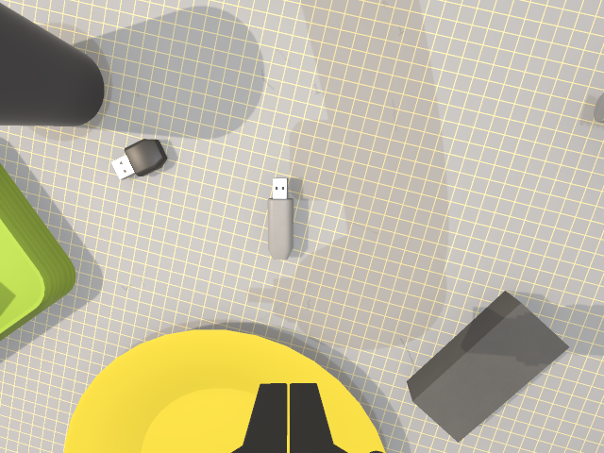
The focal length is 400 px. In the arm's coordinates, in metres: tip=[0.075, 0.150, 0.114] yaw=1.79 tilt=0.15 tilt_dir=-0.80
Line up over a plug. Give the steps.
Plug: pixel (280, 221)
Spot straight below the gripper: (312, 299)
Offset right in the picture ≈ -0.017 m
Offset up in the picture ≈ 0.051 m
Picture right, in the arm's axes = (cos(yaw), sin(yaw)) = (cos(1.79), sin(1.79)) = (-0.217, 0.976)
Picture up, in the arm's axes = (-sin(yaw), cos(yaw)) = (-0.976, -0.217)
Move = offset right × picture right + offset up × picture up = -0.017 × (-0.217, 0.976) + 0.051 × (-0.976, -0.217) = (-0.046, -0.028) m
Goal = tip + move = (0.075, 0.150) + (-0.046, -0.028) = (0.029, 0.122) m
Length of the move = √((-0.046)² + (-0.028)²) = 0.054 m
Lined up before the move (within 0.02 m)? 0.054 ≥ 0.02, so no
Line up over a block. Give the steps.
Block: pixel (484, 366)
Spot straight below the gripper: (312, 299)
Offset right in the picture ≈ 0.097 m
Offset up in the picture ≈ -0.028 m
Picture right, in the arm's axes = (cos(yaw), sin(yaw)) = (cos(1.79), sin(1.79)) = (-0.217, 0.976)
Picture up, in the arm's axes = (-sin(yaw), cos(yaw)) = (-0.976, -0.217)
Move = offset right × picture right + offset up × picture up = 0.097 × (-0.217, 0.976) + (-0.028) × (-0.976, -0.217) = (0.006, 0.101) m
Goal = tip + move = (0.075, 0.150) + (0.006, 0.101) = (0.081, 0.251) m
Length of the move = √(0.006² + 0.101²) = 0.101 m
Lined up before the move (within 0.02 m)? 0.101 ≥ 0.02, so no
